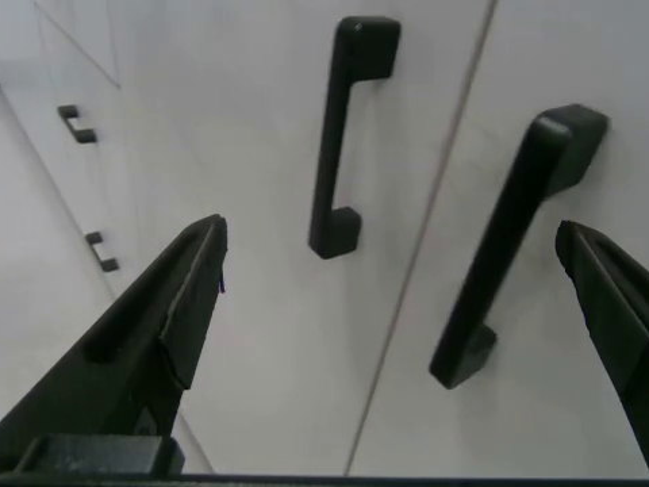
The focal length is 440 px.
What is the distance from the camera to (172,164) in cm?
37.1

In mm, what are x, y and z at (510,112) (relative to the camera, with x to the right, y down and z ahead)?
(58, -41, 133)

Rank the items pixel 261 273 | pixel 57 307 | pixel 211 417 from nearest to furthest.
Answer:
pixel 261 273 < pixel 211 417 < pixel 57 307

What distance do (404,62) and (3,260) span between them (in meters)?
1.185

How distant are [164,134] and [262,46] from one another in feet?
0.599

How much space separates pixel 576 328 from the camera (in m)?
0.134

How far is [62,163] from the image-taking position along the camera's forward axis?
92.0 cm

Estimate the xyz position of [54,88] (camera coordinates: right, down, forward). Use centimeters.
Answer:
(-44.7, -25.8, 77.3)

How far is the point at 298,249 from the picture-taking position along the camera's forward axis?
0.246 m

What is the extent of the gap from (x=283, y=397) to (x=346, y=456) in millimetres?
66

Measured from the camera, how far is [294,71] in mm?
203

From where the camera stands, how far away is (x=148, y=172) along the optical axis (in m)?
0.438

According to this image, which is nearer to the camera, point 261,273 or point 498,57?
point 498,57

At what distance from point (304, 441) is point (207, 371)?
191mm

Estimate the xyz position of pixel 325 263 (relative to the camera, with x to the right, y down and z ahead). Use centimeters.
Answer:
(0.1, 1.0, 22.8)

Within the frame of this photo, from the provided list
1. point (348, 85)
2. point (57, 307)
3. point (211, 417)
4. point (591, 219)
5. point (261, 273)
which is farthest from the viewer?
point (57, 307)

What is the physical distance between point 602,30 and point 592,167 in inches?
1.39

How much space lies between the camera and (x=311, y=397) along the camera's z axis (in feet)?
0.922

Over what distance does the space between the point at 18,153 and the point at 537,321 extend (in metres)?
1.684

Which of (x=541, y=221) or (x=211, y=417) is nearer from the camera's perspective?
(x=541, y=221)

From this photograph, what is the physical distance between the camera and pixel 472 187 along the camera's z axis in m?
0.151

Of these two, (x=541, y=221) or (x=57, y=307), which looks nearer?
(x=541, y=221)

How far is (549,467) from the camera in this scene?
15.5 cm
